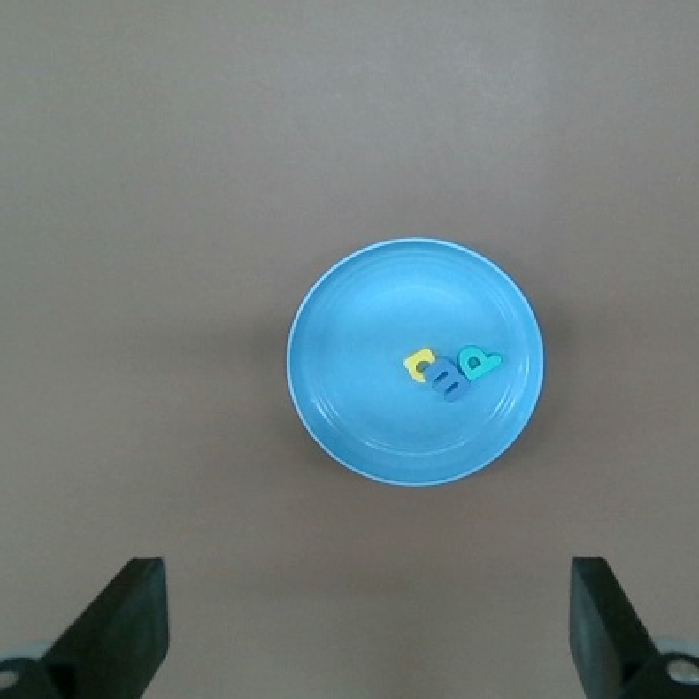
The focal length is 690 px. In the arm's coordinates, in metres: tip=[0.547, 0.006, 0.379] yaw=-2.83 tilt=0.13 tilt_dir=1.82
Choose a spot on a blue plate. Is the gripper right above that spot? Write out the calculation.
Blue plate: at (406, 296)
Going straight down, the gripper lands at: (404, 288)
Gap right in the picture ~ 0.001 m
Gap up in the picture ~ -0.006 m
Picture right, in the arm's axes = (cos(yaw), sin(yaw)) = (cos(-2.83), sin(-2.83)) = (-0.952, -0.307)
Picture up, in the arm's axes = (-sin(yaw), cos(yaw)) = (0.307, -0.952)
Move = gap right * picture right + gap up * picture up = 0.001 * (-0.952, -0.307) + (-0.006) * (0.307, -0.952) = (-0.003, 0.005) m
New position = tip + move = (0.547, 0.006) + (-0.003, 0.005) = (0.544, 0.011) m
Distance to move = sqrt((-0.003)**2 + 0.005**2) = 0.006 m
Lined up (within 0.02 m)? 0.006 < 0.02, so yes
